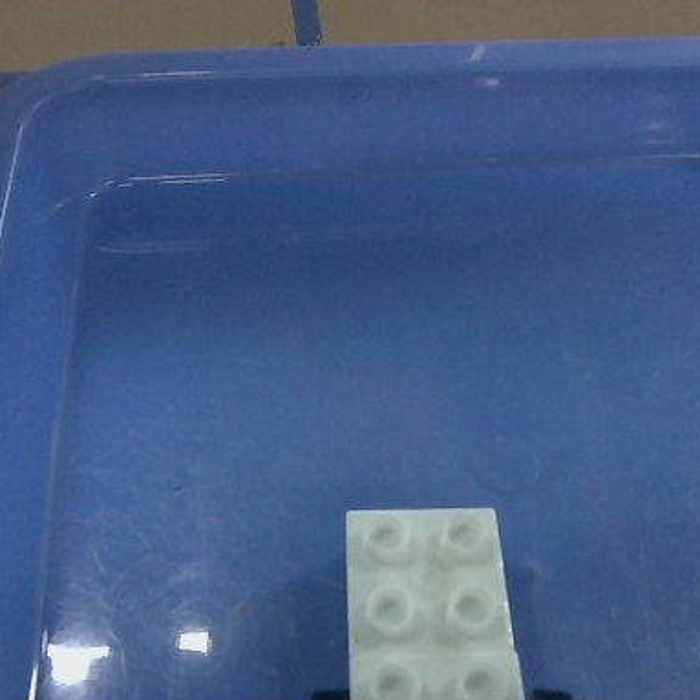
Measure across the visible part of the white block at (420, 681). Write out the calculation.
True span ≈ 3.2 cm
Edge pixels: (350, 685), (522, 677)
Span in the image = √((522 - 350)² + (685 - 677)²) = 172 px
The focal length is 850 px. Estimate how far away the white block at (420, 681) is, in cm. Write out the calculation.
Depth = focal length · true span / span in the image = 850 · 3.2 / 172 = 15.8 cm
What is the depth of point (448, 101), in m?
0.266
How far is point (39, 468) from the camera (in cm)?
20.3
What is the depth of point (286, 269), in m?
0.250
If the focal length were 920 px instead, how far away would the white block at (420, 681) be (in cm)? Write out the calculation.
Depth = focal length · true span / span in the image = 920 · 3.2 / 172 = 17.1 cm
